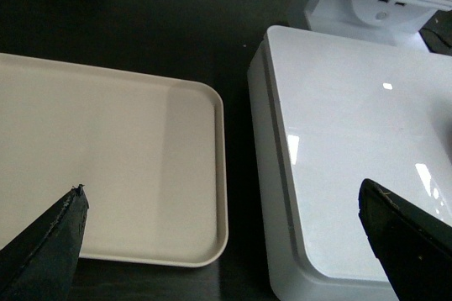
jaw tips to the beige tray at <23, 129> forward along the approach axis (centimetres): 22
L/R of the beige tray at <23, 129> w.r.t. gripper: left
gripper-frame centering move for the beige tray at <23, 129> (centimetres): left 18, then down 12
